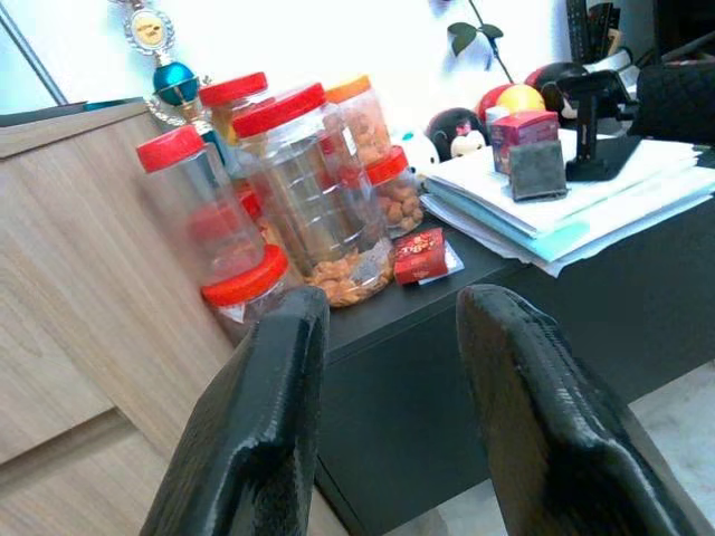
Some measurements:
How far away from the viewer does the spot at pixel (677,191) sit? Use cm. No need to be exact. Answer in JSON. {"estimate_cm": 48}
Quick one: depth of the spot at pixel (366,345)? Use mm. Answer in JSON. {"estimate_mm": 510}
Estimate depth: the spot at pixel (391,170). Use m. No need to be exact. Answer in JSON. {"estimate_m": 0.65}
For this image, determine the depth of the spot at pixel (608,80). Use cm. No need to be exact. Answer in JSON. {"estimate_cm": 47}
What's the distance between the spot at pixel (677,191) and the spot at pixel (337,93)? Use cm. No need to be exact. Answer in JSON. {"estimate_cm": 42}
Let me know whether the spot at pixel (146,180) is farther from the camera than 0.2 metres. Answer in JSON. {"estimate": true}
